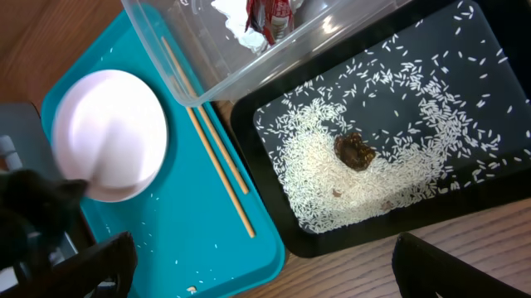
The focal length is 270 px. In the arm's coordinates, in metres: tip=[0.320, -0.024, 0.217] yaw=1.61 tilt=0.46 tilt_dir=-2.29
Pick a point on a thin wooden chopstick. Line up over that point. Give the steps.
Thin wooden chopstick: at (233, 168)
Where the gripper would land: (331, 157)
Offset right in the image: about -0.121 m
Offset up in the image: about -0.019 m
Image right, in the arm's axes = (cos(yaw), sin(yaw)) = (cos(1.61), sin(1.61)) = (-0.039, 0.999)
Image up, in the arm's axes = (-sin(yaw), cos(yaw)) = (-0.999, -0.039)
Move = offset right * image right + offset up * image up = -0.121 * (-0.039, 0.999) + (-0.019) * (-0.999, -0.039) = (0.024, -0.120) m
Target = tip + move = (0.320, -0.024) + (0.024, -0.120) = (0.344, -0.144) m
Distance to move = sqrt(0.024^2 + (-0.120)^2) = 0.122 m
Already lined up (within 0.02 m)? 0.122 >= 0.02, so no
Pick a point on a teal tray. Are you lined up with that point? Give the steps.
Teal tray: at (197, 252)
Where the gripper would land: (331, 157)
Offset right in the image: about -0.181 m
Offset up in the image: about -0.146 m
Image right, in the arm's axes = (cos(yaw), sin(yaw)) = (cos(1.61), sin(1.61)) = (-0.039, 0.999)
Image up, in the arm's axes = (-sin(yaw), cos(yaw)) = (-0.999, -0.039)
Move = offset right * image right + offset up * image up = -0.181 * (-0.039, 0.999) + (-0.146) * (-0.999, -0.039) = (0.153, -0.175) m
Target = tip + move = (0.320, -0.024) + (0.153, -0.175) = (0.473, -0.199) m
Distance to move = sqrt(0.153^2 + (-0.175)^2) = 0.232 m
Lined up (within 0.02 m)? 0.232 >= 0.02, so no
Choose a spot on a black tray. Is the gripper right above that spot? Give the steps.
Black tray: at (508, 15)
Where the gripper would land: (331, 157)
Offset right in the image: about 0.144 m
Offset up in the image: about 0.133 m
Image right, in the arm's axes = (cos(yaw), sin(yaw)) = (cos(1.61), sin(1.61)) = (-0.039, 0.999)
Image up, in the arm's axes = (-sin(yaw), cos(yaw)) = (-0.999, -0.039)
Move = offset right * image right + offset up * image up = 0.144 * (-0.039, 0.999) + 0.133 * (-0.999, -0.039) = (-0.138, 0.139) m
Target = tip + move = (0.320, -0.024) + (-0.138, 0.139) = (0.182, 0.115) m
Distance to move = sqrt((-0.138)^2 + 0.139^2) = 0.196 m
Lined up (within 0.02 m)? 0.196 >= 0.02, so no
